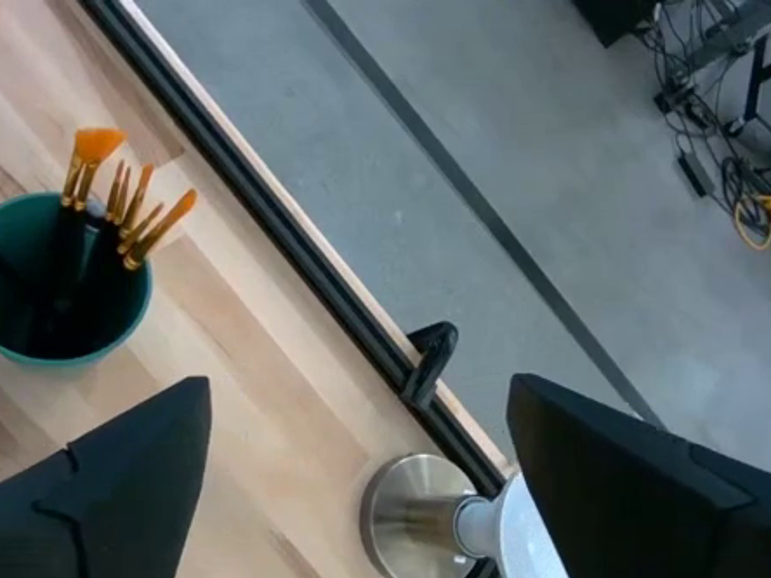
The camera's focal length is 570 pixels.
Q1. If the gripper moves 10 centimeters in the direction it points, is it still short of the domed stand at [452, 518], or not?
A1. yes

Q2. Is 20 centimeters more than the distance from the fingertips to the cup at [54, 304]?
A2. no

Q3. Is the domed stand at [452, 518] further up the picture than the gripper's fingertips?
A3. no

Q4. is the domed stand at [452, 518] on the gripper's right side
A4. yes

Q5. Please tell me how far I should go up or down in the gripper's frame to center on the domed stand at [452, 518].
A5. 20.4 centimeters down

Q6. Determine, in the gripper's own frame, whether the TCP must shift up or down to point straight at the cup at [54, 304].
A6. down

